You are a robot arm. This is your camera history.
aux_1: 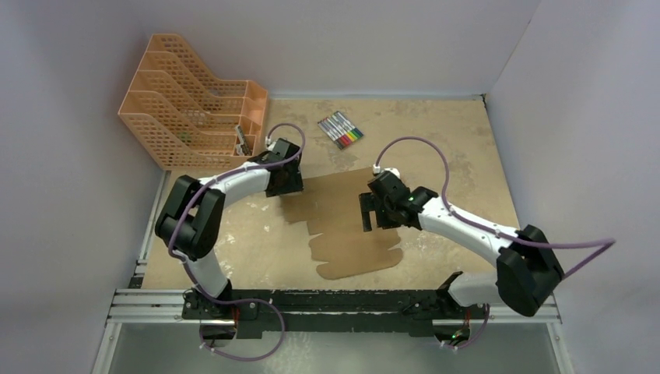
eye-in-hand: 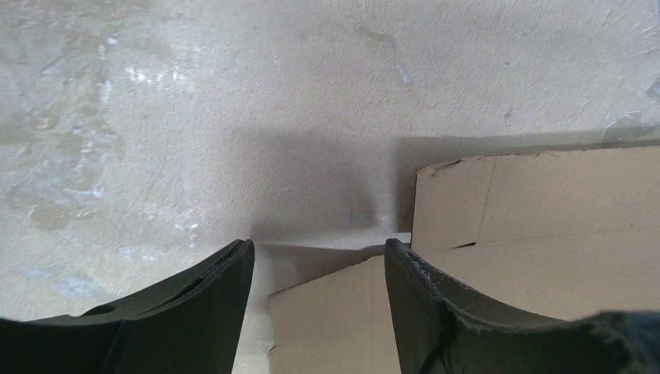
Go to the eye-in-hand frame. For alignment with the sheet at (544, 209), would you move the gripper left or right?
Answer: right
